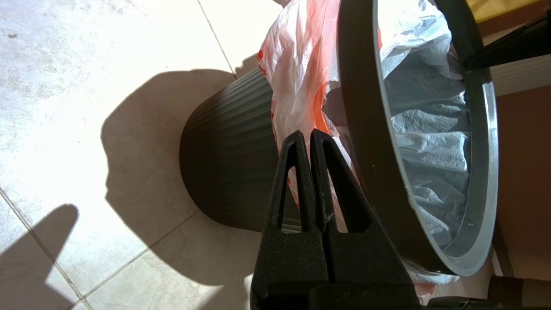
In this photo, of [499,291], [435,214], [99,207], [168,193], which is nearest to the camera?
[435,214]

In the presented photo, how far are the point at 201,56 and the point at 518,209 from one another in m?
1.18

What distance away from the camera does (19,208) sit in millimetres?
281

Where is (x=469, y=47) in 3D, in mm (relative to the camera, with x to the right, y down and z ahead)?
(199, -111, 308)

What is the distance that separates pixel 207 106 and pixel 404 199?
0.28 metres

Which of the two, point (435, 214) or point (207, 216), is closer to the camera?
point (435, 214)

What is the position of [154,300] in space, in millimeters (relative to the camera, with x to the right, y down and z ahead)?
(-137, 166, 348)

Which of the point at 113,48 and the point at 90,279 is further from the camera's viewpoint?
the point at 113,48

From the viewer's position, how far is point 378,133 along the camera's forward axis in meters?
0.14

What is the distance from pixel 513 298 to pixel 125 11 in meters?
1.36

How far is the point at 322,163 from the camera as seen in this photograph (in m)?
0.10

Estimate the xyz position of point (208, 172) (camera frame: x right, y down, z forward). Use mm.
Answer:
(-73, 19, 337)

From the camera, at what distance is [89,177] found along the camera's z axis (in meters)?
0.32

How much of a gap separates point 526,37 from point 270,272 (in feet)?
1.08

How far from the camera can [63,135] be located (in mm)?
311

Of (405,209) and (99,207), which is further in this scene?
(99,207)

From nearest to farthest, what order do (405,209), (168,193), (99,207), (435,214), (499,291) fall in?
(405,209)
(435,214)
(99,207)
(168,193)
(499,291)

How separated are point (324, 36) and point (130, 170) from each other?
28.1 centimetres

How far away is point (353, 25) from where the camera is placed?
152 millimetres

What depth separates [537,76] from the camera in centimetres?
68.6

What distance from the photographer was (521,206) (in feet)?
3.39

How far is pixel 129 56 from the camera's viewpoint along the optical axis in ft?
1.20

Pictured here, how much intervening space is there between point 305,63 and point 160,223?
0.29m
